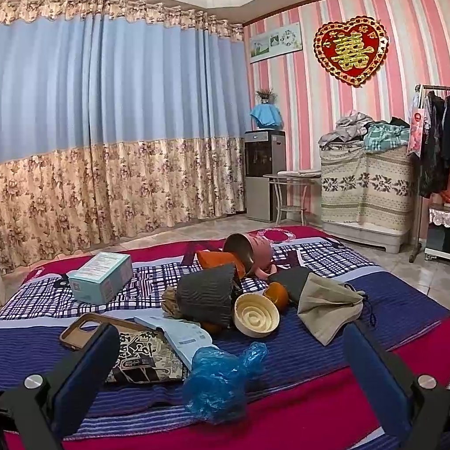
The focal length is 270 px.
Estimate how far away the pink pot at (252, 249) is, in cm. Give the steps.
Real span ~ 6.1 cm
Edge pixels: (242, 263), (267, 239)
Span in the image = sqrt((267 - 242)**2 + (263 - 239)**2) = 35 px
Distance from the camera = focal length * real span / span in the image = 270 * 6.1 / 35 = 47.1 cm
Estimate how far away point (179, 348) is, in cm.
28.0
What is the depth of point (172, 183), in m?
2.698
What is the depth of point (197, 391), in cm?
20.4
